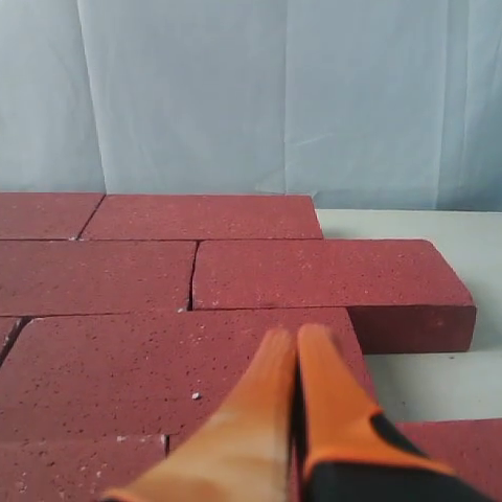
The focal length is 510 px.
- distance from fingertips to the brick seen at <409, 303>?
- About 313 millimeters from the brick seen at <409, 303>.
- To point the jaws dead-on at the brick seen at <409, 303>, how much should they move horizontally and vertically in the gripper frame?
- Go 91 millimeters to the right and 131 millimeters down.
